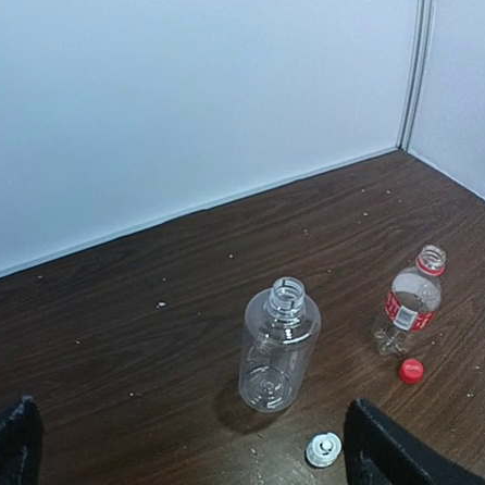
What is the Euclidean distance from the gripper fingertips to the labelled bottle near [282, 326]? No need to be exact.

8 inches

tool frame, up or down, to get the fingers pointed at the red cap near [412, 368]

Down

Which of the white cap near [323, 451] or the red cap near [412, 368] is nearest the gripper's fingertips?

The white cap

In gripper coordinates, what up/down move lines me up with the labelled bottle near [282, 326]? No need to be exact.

4 inches down

